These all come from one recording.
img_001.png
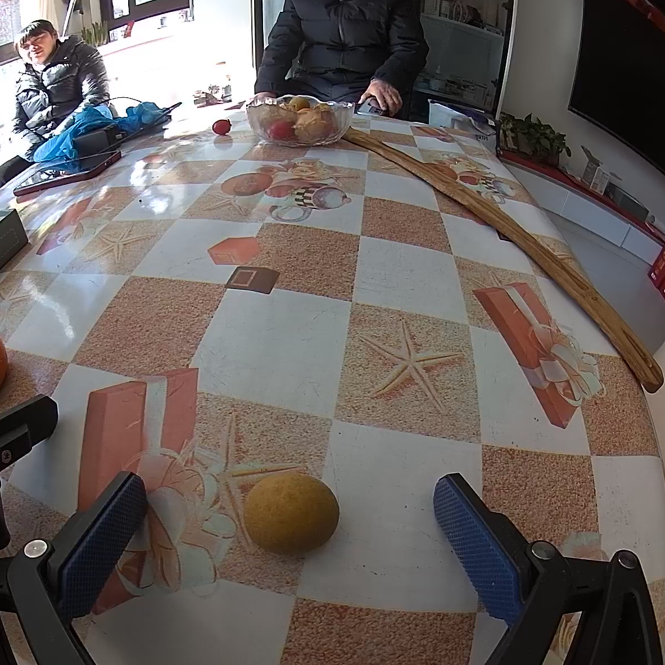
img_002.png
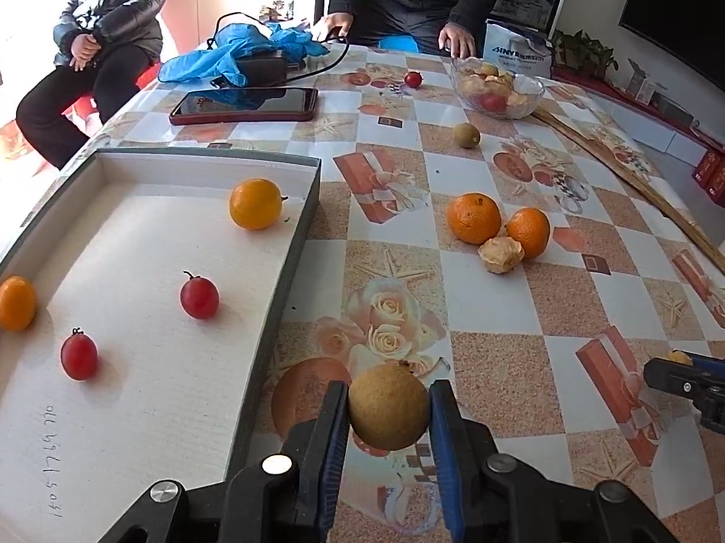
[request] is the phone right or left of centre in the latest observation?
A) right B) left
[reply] B
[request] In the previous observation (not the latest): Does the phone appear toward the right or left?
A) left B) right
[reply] A
